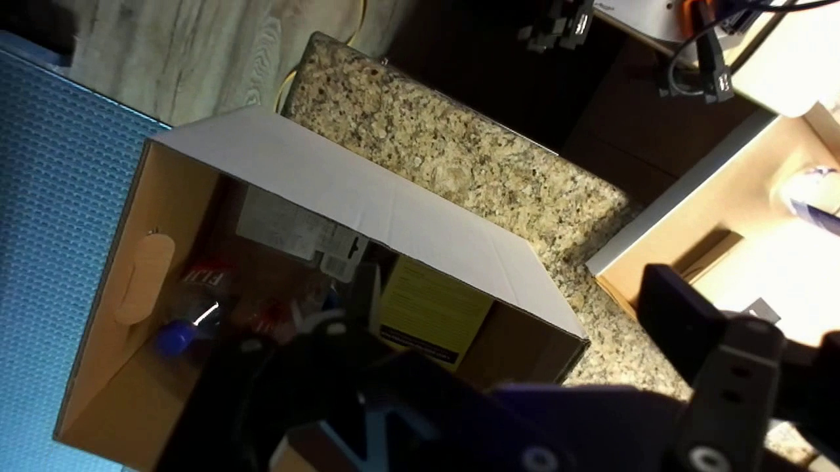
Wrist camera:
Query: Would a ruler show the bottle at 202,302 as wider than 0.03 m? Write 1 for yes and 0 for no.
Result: 1
